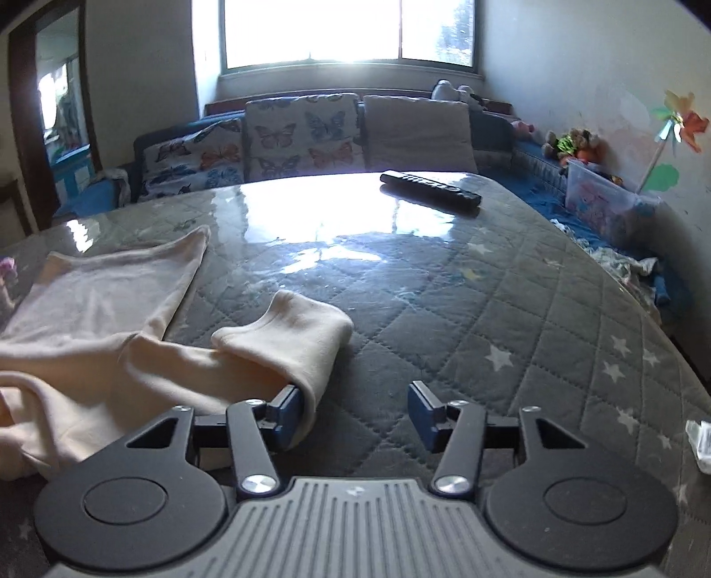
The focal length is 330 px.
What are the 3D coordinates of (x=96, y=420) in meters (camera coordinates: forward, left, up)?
(0.153, 0.165, -0.072)

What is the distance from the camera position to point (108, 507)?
0.039m

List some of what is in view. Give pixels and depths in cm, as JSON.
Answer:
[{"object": "pale peach soft cotton garment", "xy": [111, 311], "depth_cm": 26.4}, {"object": "black remote control", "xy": [429, 191], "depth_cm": 46.4}, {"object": "grey quilted star-patterned table", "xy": [489, 311], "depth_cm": 26.2}]

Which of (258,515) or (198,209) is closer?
(258,515)

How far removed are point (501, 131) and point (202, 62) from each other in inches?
77.35

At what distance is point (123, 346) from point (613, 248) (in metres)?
1.455

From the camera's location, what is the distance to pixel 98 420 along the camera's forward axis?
153 millimetres

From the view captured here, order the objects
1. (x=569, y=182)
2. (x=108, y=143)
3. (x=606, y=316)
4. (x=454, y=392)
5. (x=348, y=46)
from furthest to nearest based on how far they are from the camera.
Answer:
(x=348, y=46) > (x=108, y=143) > (x=569, y=182) > (x=606, y=316) > (x=454, y=392)

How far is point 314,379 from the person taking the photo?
158 mm

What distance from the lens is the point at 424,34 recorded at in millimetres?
1990

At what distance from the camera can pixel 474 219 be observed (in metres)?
0.409

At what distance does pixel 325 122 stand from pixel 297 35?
1.275 metres

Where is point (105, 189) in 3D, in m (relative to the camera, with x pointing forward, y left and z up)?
(1.268, 1.302, 0.617)

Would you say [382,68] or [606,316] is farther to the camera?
[382,68]

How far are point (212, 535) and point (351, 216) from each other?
1.322 ft

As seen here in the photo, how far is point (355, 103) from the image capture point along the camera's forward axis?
154.1 cm

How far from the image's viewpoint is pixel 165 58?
1.305 metres

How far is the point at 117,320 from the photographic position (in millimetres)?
255
